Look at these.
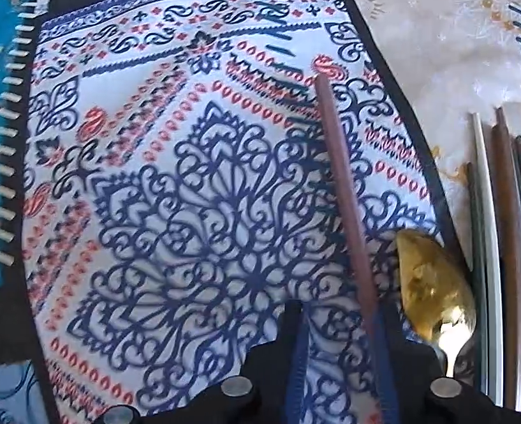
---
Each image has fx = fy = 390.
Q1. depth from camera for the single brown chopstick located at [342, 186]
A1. 14.6 centimeters

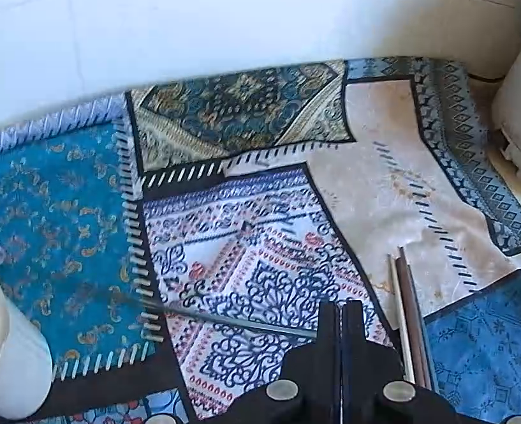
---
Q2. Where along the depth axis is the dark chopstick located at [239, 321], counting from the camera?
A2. 30.0 centimeters

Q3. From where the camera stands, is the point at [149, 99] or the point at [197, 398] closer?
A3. the point at [197, 398]

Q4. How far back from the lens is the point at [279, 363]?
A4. 28.3 centimeters

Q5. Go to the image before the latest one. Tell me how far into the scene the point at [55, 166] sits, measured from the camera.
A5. 15.3 centimeters

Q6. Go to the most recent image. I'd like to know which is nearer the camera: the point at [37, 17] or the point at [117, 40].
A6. the point at [37, 17]

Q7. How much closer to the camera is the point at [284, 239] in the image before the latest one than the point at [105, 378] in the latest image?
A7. 12.0 centimeters

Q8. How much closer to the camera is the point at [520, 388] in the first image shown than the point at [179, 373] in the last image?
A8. 15.5 centimeters

